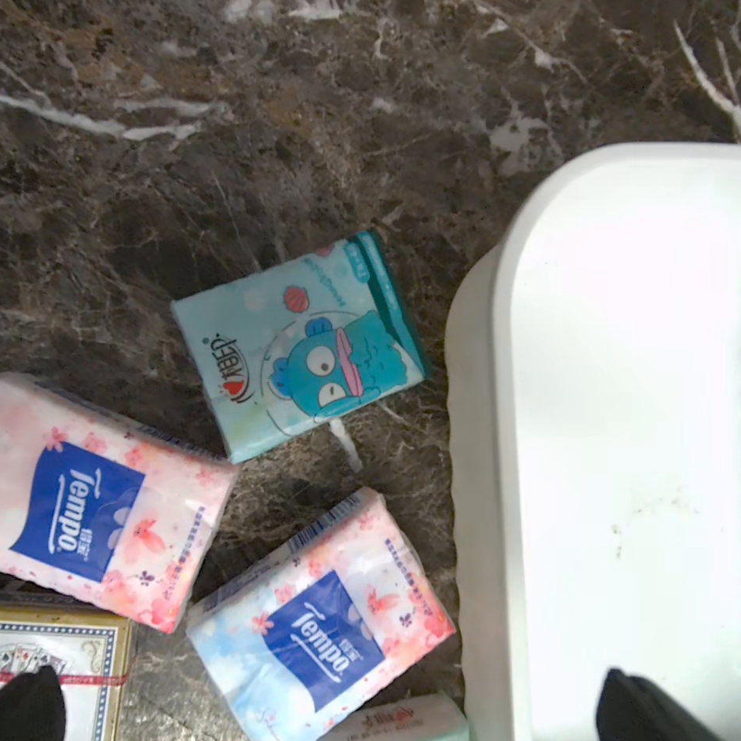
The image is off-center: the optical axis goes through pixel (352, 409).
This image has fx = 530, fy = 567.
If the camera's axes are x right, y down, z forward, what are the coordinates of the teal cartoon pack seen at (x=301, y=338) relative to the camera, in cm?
(-1.3, -1.9, 16.9)
